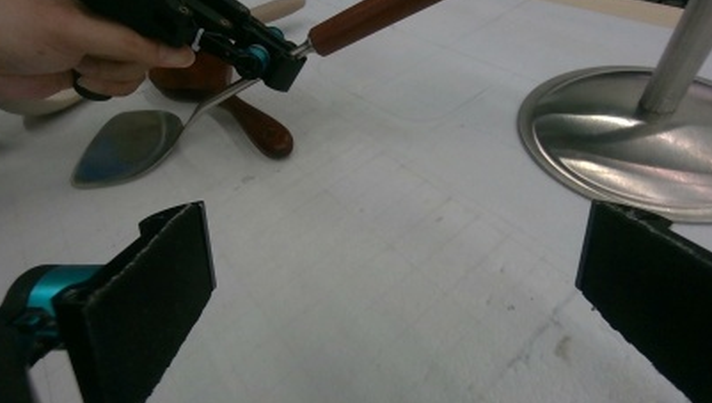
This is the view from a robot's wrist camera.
Prompt: Compute the depth of pixel (441,128) in camera coordinates. [m] A rough figure will do.
Response: 0.27 m

Prompt: Range to pixel (199,347)? [m] A rough figure will do.
Response: 0.18 m

Prompt: Which one is closer up, pixel (483,217) or pixel (620,110)?
Response: pixel (483,217)

Prompt: Guess how far pixel (556,77) is from the lens. [m] A rough figure will do.
Response: 0.28 m

Prompt: What's the depth to pixel (471,306)? [m] A rough figure will do.
Response: 0.18 m

Prompt: Tell me if pixel (325,261) is nearer to the camera than 0.13 m. (Y/N)
Response: N

